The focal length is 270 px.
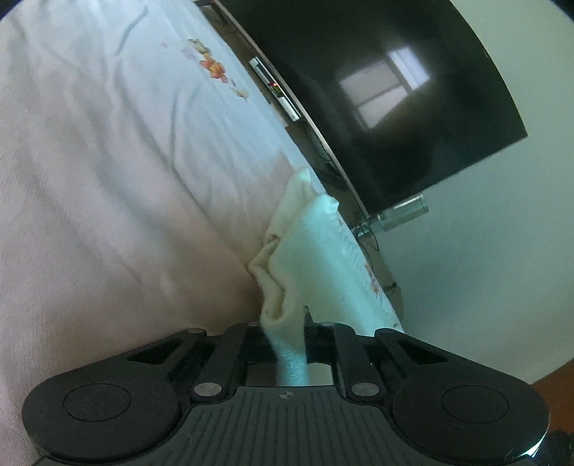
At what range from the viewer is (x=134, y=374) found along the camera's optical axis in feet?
0.197

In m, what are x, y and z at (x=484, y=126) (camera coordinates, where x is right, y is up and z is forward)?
(0.646, 0.399, 0.631)

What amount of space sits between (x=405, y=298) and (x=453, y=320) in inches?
13.02

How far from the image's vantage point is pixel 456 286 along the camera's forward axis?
44.08 inches

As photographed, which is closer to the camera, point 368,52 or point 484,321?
point 368,52

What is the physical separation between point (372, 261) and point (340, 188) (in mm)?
320

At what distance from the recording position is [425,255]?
1109 millimetres

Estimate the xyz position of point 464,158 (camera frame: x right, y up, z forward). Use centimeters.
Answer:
(57.8, 29.2, 69.9)

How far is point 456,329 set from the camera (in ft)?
3.944

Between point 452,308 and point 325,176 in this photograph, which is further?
point 452,308

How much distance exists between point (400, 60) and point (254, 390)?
92.1cm

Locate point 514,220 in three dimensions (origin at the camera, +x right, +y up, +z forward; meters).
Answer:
(1.070, 0.132, 0.919)

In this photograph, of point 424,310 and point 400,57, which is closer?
point 400,57

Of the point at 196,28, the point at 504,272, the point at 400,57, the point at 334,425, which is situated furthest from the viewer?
the point at 504,272

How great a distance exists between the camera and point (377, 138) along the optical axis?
761 millimetres

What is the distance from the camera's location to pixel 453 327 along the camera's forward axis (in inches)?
47.26

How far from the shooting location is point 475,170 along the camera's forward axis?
902 mm

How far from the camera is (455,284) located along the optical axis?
1.118 metres

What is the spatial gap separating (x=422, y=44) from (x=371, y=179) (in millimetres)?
513

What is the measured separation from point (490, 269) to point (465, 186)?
1.469ft

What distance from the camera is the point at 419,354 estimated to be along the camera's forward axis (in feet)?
0.257

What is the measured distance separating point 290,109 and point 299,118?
1.58 inches

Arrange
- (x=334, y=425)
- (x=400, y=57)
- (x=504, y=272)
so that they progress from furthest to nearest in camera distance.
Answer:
(x=504, y=272) → (x=400, y=57) → (x=334, y=425)
